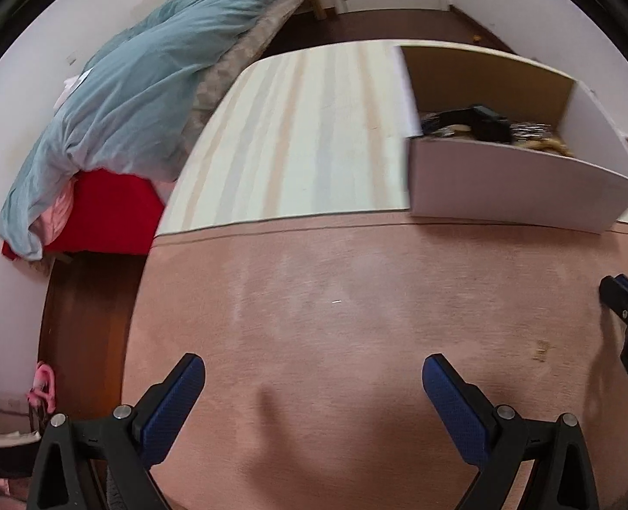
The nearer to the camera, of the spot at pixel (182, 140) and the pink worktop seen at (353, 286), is the pink worktop seen at (353, 286).
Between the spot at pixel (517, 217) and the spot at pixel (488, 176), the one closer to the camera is the spot at pixel (488, 176).
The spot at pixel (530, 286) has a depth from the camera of 0.127m.
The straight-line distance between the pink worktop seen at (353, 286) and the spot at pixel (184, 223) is 0.166m.
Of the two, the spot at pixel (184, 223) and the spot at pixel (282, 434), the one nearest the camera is the spot at pixel (282, 434).
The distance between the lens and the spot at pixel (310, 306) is 0.162m.
